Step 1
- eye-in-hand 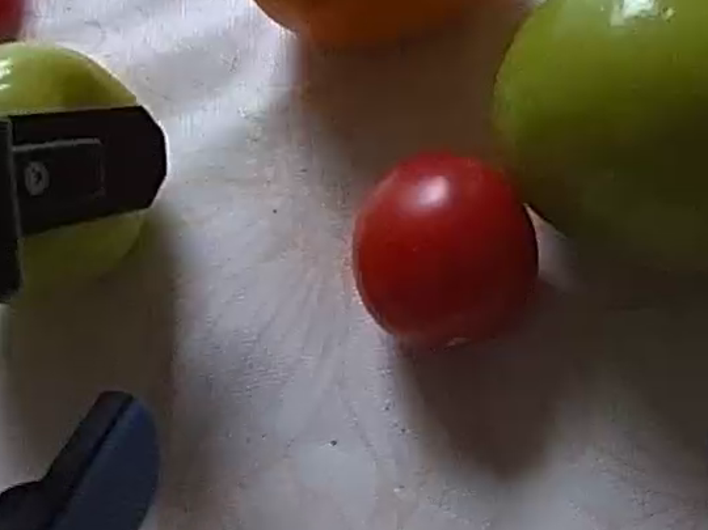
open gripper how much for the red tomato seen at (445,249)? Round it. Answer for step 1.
approx. 3 centimeters
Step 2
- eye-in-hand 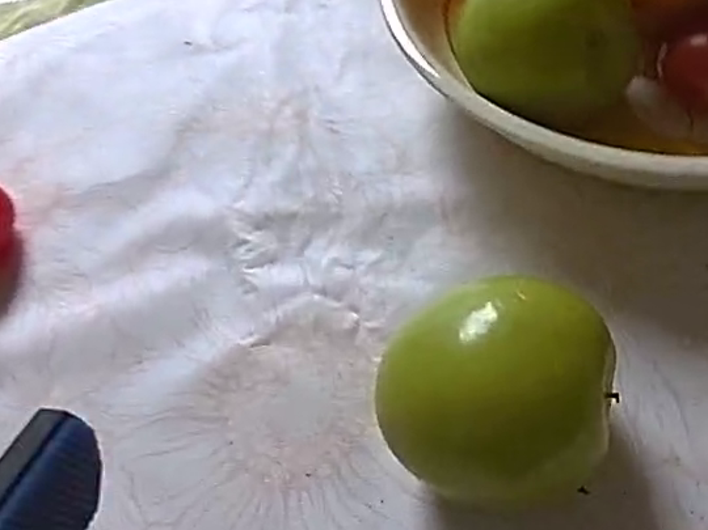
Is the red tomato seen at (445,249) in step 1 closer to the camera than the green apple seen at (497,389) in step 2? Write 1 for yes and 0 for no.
1
